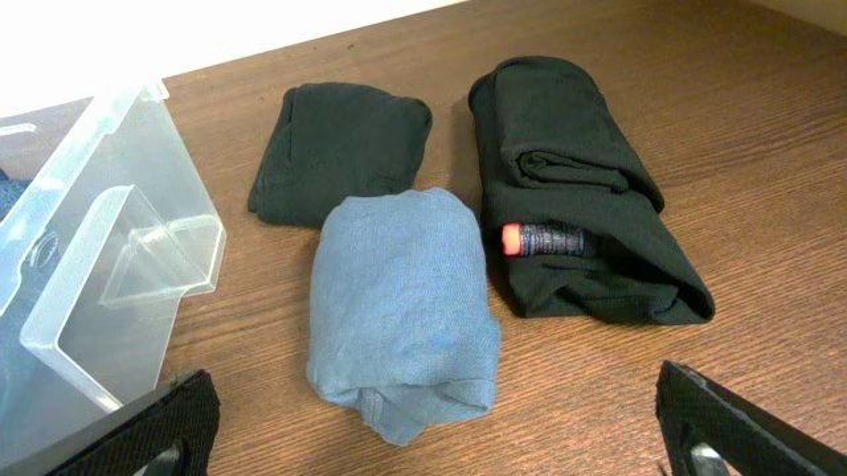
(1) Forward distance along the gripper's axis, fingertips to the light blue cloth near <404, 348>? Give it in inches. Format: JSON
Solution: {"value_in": 3.0}
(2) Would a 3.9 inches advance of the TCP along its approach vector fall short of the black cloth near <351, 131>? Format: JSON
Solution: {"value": true}
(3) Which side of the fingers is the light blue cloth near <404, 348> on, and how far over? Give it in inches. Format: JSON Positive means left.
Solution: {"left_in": 0.3}
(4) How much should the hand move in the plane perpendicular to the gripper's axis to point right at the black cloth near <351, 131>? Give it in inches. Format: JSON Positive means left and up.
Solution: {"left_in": 1.9, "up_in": 0.5}
